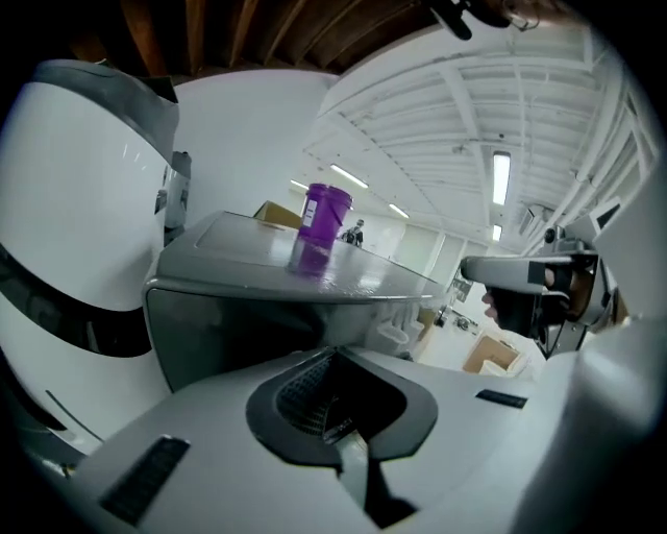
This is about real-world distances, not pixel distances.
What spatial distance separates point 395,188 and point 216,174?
375.5 cm

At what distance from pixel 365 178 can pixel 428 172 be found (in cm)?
166.5

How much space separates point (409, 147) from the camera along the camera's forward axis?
1975 mm

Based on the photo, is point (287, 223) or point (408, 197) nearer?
point (287, 223)

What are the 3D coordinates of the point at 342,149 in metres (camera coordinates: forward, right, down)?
(2.666, 0.205, -2.323)

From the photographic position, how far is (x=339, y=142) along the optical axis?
8.027 feet

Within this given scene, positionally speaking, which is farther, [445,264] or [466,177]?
[445,264]

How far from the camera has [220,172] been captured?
95.8cm

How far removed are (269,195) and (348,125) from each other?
1793mm

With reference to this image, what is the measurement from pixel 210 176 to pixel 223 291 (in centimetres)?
142.0

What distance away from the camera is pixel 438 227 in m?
4.936

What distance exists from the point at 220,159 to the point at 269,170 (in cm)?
41.6

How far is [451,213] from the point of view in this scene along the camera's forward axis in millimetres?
3459

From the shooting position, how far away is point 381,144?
2184 mm

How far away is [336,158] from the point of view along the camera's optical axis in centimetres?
310.6

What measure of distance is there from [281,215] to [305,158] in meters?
3.517

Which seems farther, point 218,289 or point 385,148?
point 385,148

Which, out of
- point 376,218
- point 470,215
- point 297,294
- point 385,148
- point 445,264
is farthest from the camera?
point 376,218

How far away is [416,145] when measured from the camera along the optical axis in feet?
6.071

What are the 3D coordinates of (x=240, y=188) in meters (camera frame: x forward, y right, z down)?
(1.109, -0.756, -0.655)

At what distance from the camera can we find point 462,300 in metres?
4.297

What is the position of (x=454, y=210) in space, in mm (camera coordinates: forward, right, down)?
(3181, 3041, -1422)

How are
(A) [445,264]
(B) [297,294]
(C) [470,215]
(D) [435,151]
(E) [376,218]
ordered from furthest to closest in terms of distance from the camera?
(E) [376,218], (A) [445,264], (C) [470,215], (D) [435,151], (B) [297,294]
